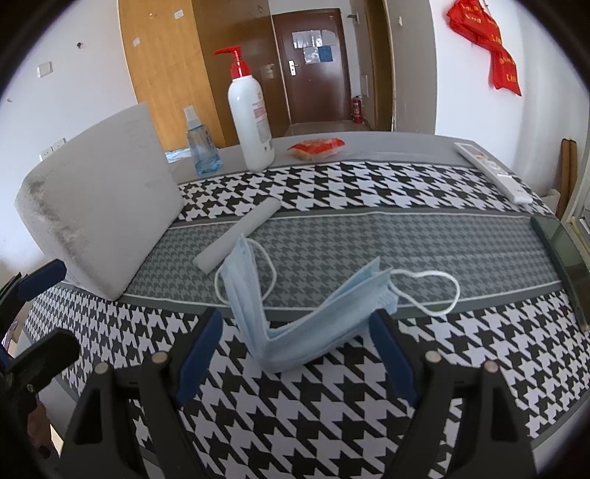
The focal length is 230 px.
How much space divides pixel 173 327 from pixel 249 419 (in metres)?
0.095

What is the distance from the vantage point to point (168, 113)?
1.124m

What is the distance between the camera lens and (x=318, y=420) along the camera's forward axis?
98mm

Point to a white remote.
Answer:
[494, 173]

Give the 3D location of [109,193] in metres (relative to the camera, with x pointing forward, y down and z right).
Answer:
(0.161, -0.056, -0.183)

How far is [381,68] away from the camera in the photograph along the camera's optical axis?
1.743 metres

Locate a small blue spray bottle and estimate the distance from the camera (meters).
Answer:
(202,149), 0.332 meters

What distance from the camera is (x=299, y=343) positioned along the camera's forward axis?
0.107 metres

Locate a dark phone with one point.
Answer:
[561, 243]

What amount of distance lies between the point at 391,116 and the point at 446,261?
8.951 ft

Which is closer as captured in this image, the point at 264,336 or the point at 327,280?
the point at 264,336

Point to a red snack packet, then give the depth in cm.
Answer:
[317, 147], 30.5 cm

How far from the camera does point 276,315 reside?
0.152 meters

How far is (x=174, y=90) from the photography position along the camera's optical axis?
100.4 cm

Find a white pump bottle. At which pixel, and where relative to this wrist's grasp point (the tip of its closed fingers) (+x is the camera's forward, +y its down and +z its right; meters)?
[251, 111], offset (0.131, -0.226, -0.061)

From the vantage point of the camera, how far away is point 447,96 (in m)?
0.787

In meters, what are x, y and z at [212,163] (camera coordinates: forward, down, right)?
(0.355, -0.152, -0.145)

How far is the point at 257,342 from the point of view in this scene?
11.0cm

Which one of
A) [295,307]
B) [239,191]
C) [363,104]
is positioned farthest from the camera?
[363,104]

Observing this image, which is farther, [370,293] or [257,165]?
[257,165]

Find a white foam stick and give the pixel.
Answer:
[240, 236]

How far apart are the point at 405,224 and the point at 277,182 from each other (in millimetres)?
172

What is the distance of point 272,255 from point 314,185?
121 mm
